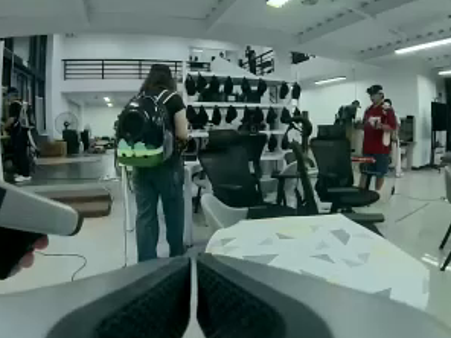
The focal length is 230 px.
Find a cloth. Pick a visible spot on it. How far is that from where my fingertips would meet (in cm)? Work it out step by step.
Where the fingertips would meet: at (181, 249), depth ≈ 10.7 cm
Cloth: at (160, 183), depth ≈ 168.5 cm
Ahead = object depth − fingertip depth = 168.5 − 10.7 = 157.8 cm
Right of the fingertips ≈ -25.5 cm
Down from the fingertips ≈ 26.1 cm
Straight-line distance = √(ahead² + right² + down²) = √(157.8² + (-25.5)² + 26.1²) = 162.0 cm
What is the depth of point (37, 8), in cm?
252.8
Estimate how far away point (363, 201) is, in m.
1.71
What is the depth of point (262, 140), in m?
2.93
